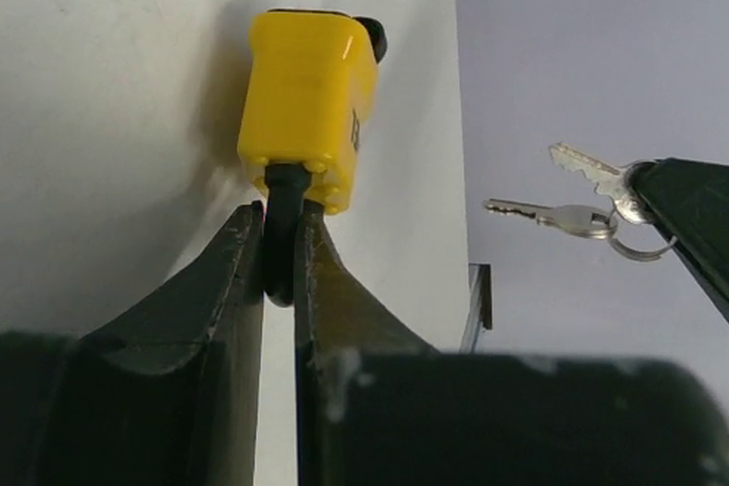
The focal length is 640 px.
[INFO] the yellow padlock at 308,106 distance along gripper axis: 1.1 centimetres
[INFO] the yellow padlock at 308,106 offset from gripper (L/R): 0.6 centimetres right
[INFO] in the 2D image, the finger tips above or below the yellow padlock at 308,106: below
